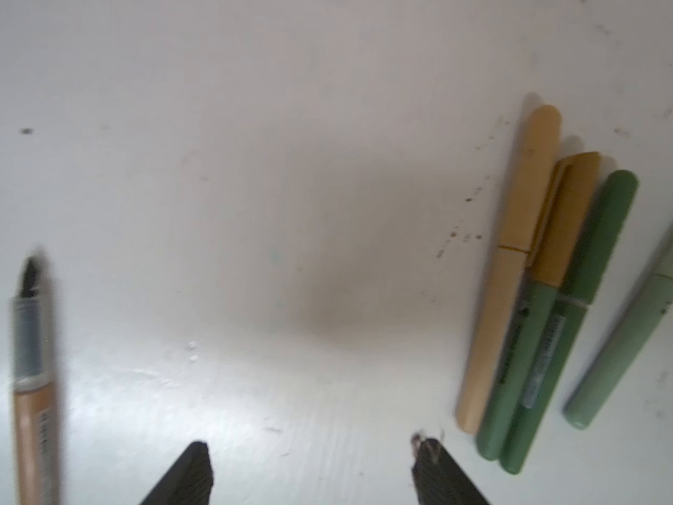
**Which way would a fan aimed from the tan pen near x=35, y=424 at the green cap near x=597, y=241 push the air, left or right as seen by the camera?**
Right.

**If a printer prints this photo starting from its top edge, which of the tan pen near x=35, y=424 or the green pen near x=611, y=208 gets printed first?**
The green pen.

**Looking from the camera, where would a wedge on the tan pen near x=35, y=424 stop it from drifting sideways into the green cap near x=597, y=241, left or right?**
Right.

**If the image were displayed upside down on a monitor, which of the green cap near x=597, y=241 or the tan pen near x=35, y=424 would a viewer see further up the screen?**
The tan pen.

